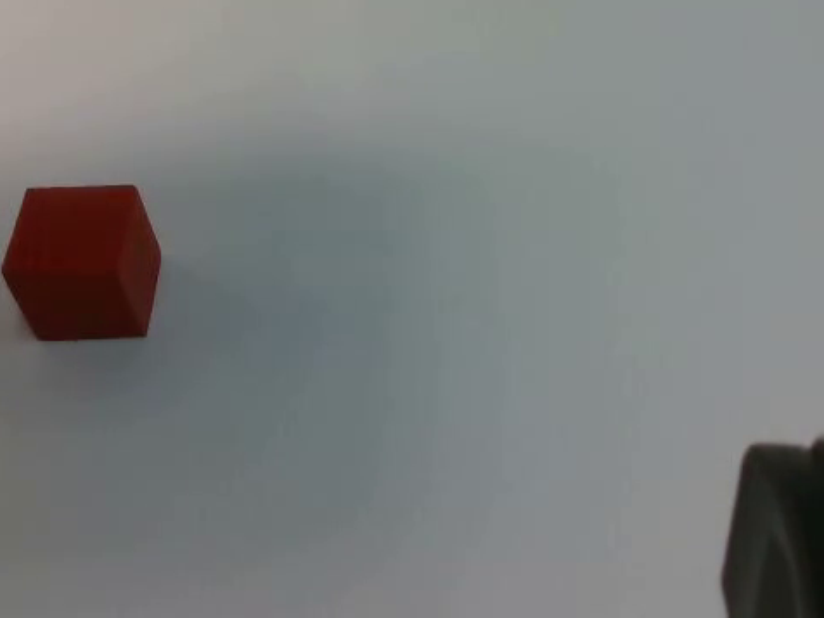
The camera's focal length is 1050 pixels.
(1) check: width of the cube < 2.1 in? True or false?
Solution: false
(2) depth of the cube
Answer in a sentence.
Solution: The cube sits 17.6 in from the camera.
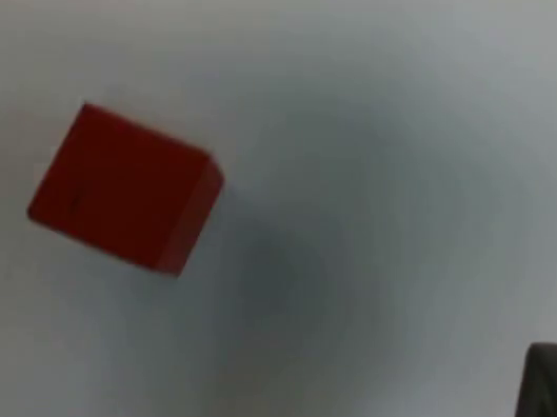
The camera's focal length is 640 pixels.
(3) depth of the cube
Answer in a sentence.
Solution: The cube sits 9.3 in from the camera.
